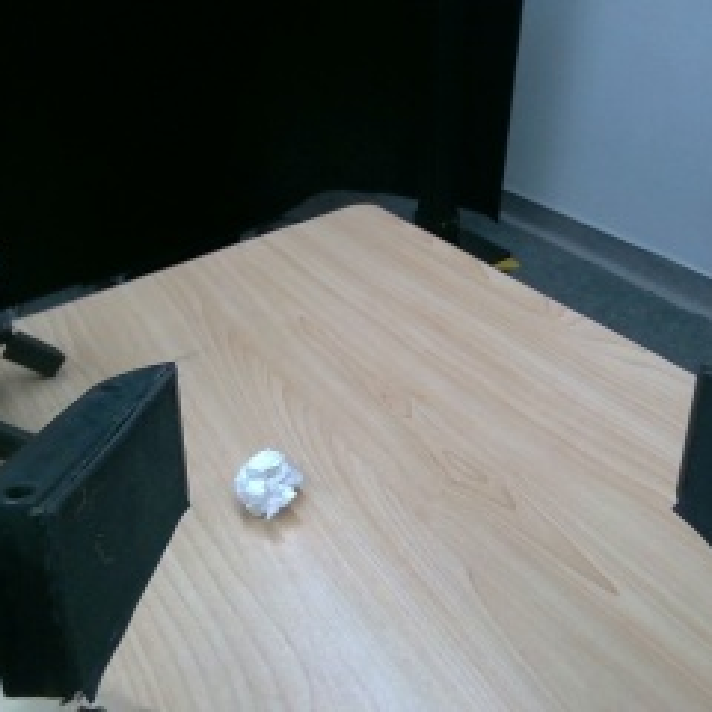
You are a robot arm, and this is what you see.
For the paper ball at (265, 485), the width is 3.4 centimeters.
